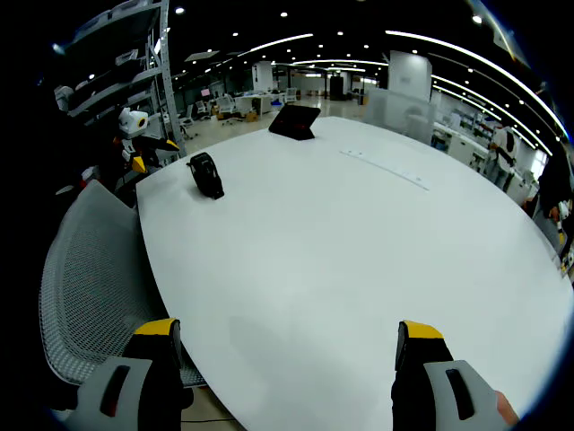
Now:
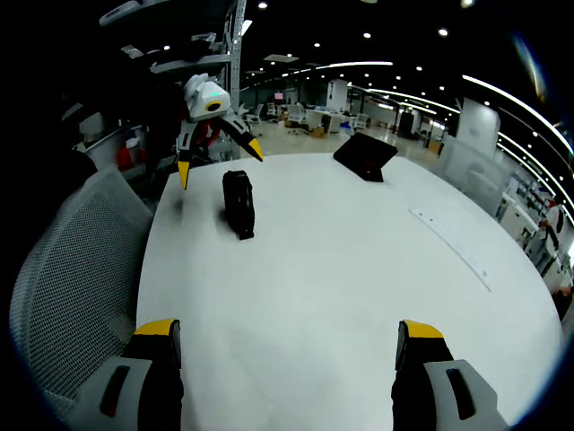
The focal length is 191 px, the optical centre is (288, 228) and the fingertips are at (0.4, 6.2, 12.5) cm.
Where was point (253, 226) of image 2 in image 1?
[222, 188]
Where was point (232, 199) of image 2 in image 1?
[202, 173]
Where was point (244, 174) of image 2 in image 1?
[206, 154]
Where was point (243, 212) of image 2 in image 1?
[212, 180]
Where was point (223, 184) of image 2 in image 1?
[191, 167]
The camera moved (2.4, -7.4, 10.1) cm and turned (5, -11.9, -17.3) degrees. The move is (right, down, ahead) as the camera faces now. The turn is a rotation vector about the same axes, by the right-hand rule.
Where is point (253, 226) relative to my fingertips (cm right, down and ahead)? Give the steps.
Same point in image 1: (222, 188)
Lens distortion: too large to triangulate
Depth ≈ 31.5 cm
Right of the camera = (x - centre x) × depth / focal length = (253 - 288) × 31.5 / 191 = -5.8 cm
Down from the camera = (y - centre y) × depth / focal length = (226 - 228) × 31.5 / 191 = -0.3 cm
Offset = (right, down, depth) - fingertips = (-5.8, -0.3, 31.5) - (0.4, 6.2, 12.5) = (-6.2, -6.5, 19.0) cm
If I closed now, would that point be between the fingertips? no
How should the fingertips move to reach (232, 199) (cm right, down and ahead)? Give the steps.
Same point in image 1: (202, 173)
Lens distortion: too large to triangulate
Depth ≈ 30.9 cm
Right of the camera ≈ -9.4 cm
Down from the camera ≈ -4.8 cm
Offset = (right, down, depth) - fingertips = (-9.4, -4.8, 30.9) - (0.4, 6.2, 12.5) = (-9.8, -11.0, 18.4) cm
If I closed now, would that point be between the fingertips? no
